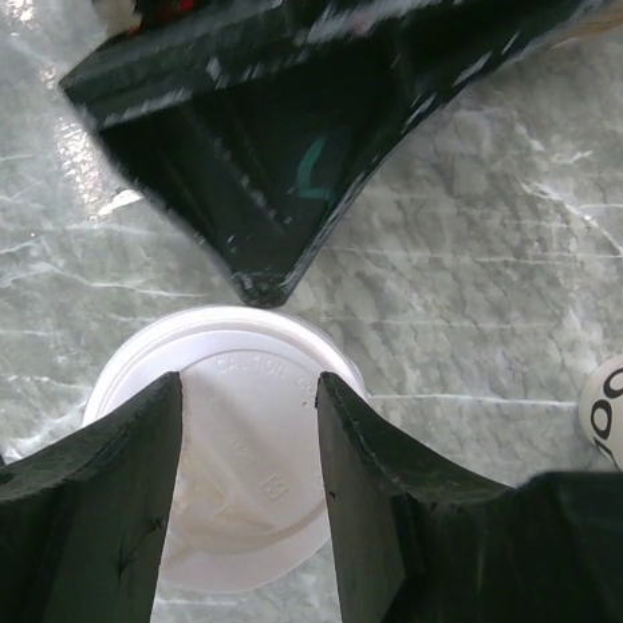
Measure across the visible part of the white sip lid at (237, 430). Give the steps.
True size ≈ 8.2 cm
Opposite edges: (178, 313), (303, 559)
Size in pixels = √((303 − 178)² + (559 − 313)²) = 276 px
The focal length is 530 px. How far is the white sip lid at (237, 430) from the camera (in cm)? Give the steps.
Depth = focal length × true size / size in pixels = 530 × 8.2 / 276 = 15.7 cm
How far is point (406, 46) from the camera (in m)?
0.090
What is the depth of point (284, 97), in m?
0.109
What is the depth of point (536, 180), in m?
0.259
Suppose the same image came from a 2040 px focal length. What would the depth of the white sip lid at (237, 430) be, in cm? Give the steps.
Depth = focal length × true size / size in pixels = 2040 × 8.2 / 276 = 60.6 cm
